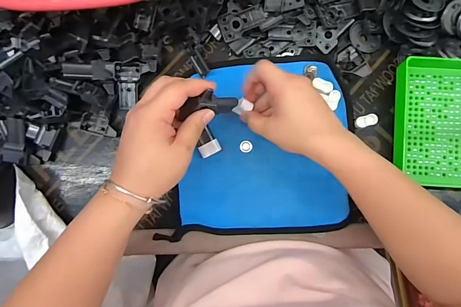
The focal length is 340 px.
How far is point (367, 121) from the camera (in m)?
0.412
